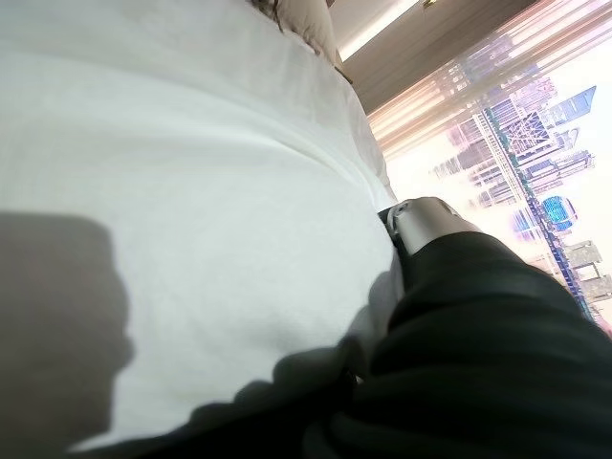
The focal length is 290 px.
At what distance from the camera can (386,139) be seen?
9.658ft

